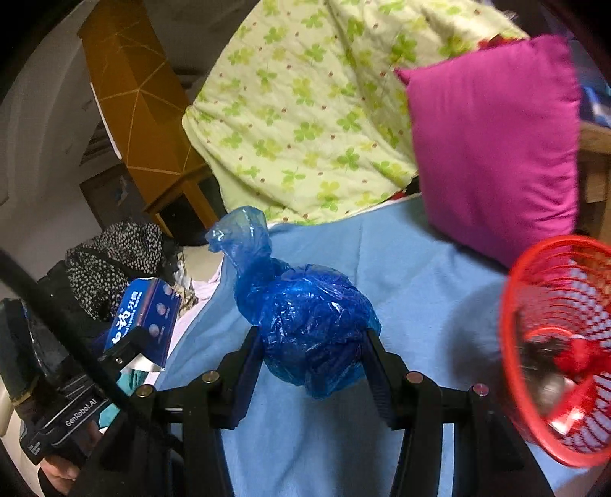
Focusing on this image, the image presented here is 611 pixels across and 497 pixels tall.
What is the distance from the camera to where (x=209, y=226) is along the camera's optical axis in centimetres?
109.5

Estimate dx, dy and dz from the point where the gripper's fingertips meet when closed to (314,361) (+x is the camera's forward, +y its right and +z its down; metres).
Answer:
(-0.026, 0.001, 0.006)

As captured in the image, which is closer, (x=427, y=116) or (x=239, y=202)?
(x=427, y=116)

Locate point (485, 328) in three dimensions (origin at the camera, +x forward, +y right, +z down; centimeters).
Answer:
(25.8, 25.2, 8.5)

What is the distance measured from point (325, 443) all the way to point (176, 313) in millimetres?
238

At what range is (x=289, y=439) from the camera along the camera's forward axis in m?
0.262

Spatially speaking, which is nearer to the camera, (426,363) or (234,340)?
(426,363)

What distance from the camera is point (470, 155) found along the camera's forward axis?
0.251 m

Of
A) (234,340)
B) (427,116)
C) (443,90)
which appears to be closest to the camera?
(443,90)

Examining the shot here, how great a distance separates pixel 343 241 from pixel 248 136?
723 millimetres

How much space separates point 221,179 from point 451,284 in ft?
3.713

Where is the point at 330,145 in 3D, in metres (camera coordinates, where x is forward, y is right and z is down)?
(0.882, 0.087, -0.519)

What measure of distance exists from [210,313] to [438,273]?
2.006 ft

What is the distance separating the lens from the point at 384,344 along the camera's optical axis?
32.5 centimetres

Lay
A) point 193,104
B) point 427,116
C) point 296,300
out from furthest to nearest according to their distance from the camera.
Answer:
point 193,104, point 427,116, point 296,300

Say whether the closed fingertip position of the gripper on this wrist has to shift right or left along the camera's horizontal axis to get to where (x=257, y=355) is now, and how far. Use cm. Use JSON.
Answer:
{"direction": "left", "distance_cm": 2.4}

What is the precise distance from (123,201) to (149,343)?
173.84 inches

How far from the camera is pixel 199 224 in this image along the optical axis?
3.641ft

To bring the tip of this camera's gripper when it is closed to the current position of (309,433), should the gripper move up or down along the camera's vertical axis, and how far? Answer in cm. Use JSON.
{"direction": "down", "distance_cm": 18.3}

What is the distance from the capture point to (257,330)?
0.108 meters

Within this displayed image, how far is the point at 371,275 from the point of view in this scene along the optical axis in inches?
18.19

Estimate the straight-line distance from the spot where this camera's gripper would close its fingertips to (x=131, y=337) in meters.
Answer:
0.147

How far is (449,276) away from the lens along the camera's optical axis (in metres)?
0.361

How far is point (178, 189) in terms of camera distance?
0.983 meters

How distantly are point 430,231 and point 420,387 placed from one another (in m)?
0.516

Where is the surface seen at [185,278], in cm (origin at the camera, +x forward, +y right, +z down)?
(90.2, -52.9, 3.8)
